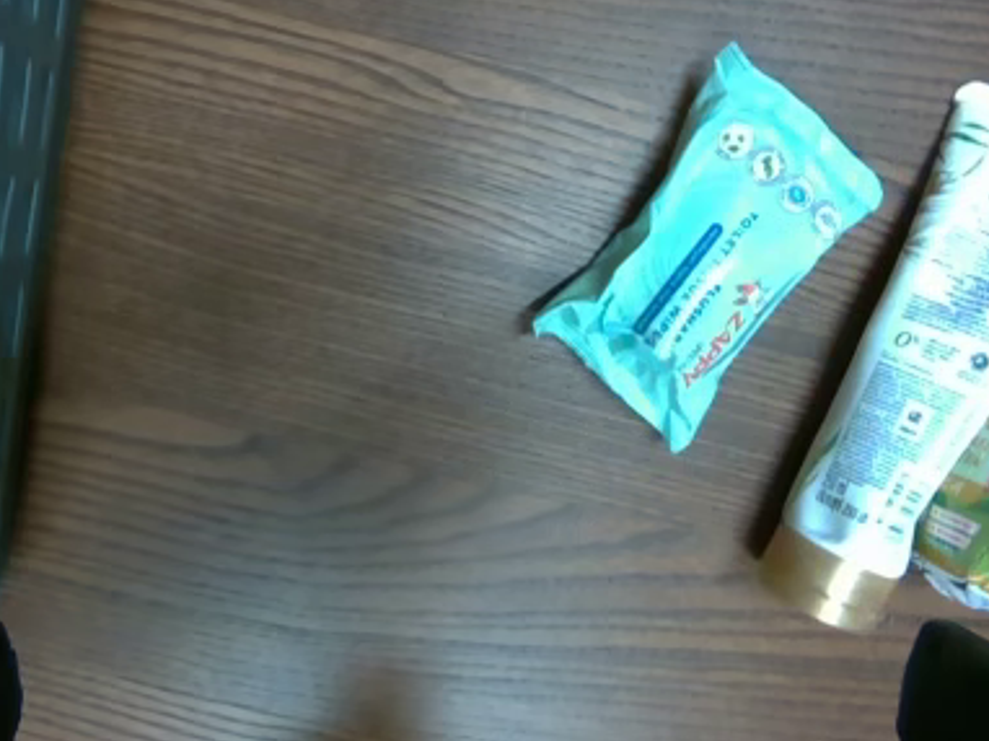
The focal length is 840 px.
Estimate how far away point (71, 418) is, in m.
0.348
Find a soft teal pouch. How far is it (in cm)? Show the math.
Location: (767, 190)
Endpoints: (603, 377), (812, 112)
Size in pixels = √((812 − 603)² + (377 − 112)²) = 337 px
Actual size ≈ 12.3 cm
Distance = focal length × actual size ÷ size in pixels = 840 × 12.3 ÷ 337 = 30.7 cm
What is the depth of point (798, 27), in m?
0.325
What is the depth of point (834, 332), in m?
0.343
